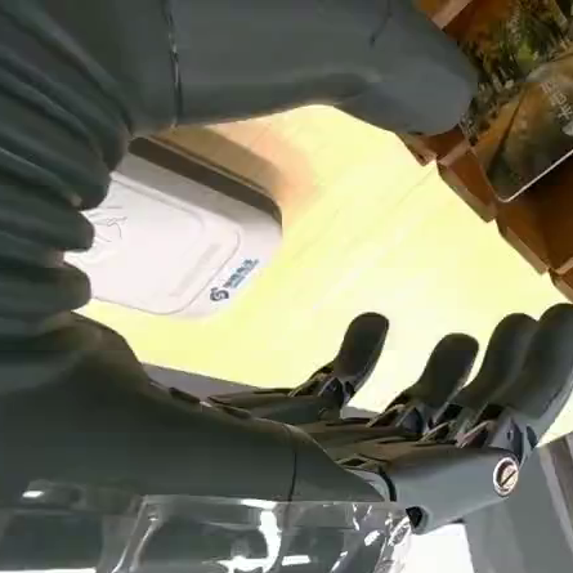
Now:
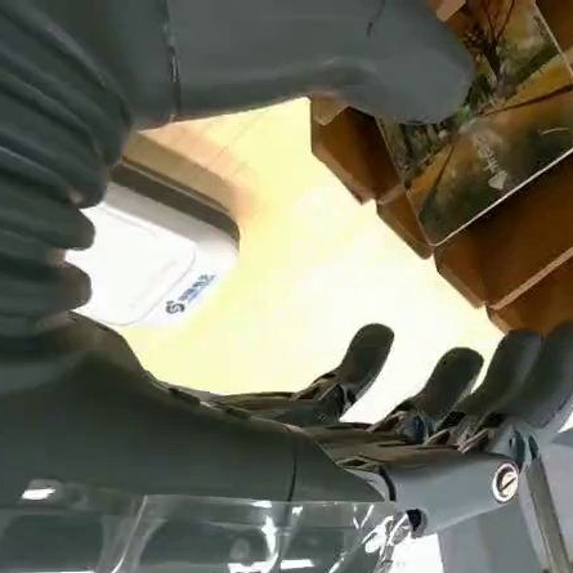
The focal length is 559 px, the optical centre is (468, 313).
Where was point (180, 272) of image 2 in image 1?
[225, 257]
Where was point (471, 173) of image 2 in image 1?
[543, 121]
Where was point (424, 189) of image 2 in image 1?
[491, 144]
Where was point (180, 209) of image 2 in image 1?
[224, 191]
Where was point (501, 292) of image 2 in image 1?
[566, 256]
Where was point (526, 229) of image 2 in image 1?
out of view
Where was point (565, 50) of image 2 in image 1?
out of view
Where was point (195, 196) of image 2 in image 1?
[237, 178]
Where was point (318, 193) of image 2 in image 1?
[359, 172]
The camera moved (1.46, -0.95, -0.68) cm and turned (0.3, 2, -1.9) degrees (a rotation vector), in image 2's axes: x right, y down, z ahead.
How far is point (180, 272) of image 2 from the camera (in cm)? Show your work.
Match in image 1: (225, 257)
Lens distortion: small
With the camera's turn undone = (225, 257) rotated by (-0.3, -2, 1.9) degrees = (204, 251)
Shift in x = 204 - 180 = 24 px
Pixels from centre = 204 - 468 = -264 px
Depth = (focal length · move right - pixels from centre · move ahead) / shift = (559 · 1.46 - (-264) · (-0.68)) / 24 = (816.14 - 179.52) / 24 = 636.62 / 24 = 26.5 cm
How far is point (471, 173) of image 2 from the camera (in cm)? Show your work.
Match in image 1: (543, 121)
Lens distortion: small
With the camera's turn undone = (543, 121) rotated by (-0.3, -2, 1.9) degrees = (529, 127)
Shift in x = 529 - 471 = 58 px
Pixels from centre = 529 - 468 = 61 px
Depth = (focal length · move right - pixels from centre · move ahead) / shift = (559 · 1.46 - 61 · (-0.68)) / 58 = (816.14 - (-41.48)) / 58 = 857.62 / 58 = 14.8 cm
